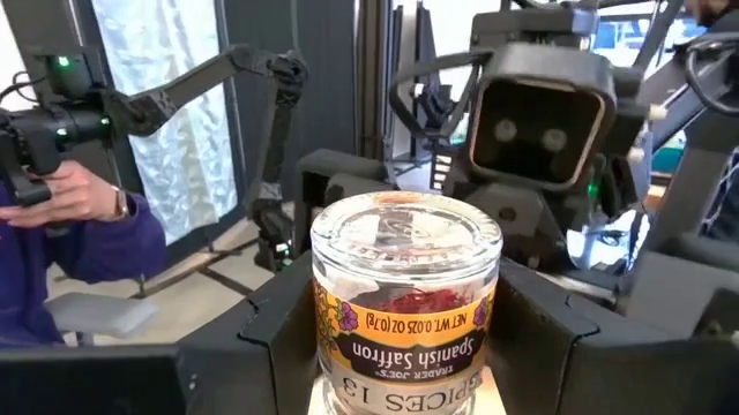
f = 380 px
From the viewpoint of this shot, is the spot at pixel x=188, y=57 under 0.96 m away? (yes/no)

No

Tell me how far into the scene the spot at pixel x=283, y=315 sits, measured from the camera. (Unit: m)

0.07 m or so.

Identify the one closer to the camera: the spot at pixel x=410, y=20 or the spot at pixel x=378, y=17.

the spot at pixel x=378, y=17

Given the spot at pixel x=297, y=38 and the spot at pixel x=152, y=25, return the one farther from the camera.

That's the spot at pixel x=297, y=38.

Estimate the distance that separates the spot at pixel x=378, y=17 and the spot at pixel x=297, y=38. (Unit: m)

Around 2.74 m, point to point.

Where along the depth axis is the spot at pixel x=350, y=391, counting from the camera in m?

0.07 m.

